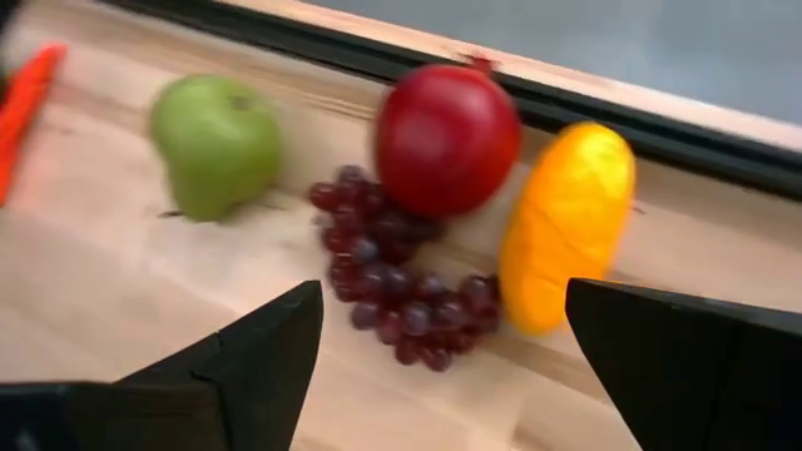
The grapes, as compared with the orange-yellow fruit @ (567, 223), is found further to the left in the image.
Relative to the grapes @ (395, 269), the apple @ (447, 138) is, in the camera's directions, 2.6 cm to the right, 6.5 cm up and 2.6 cm back.
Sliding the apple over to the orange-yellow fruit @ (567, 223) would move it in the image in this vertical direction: down.
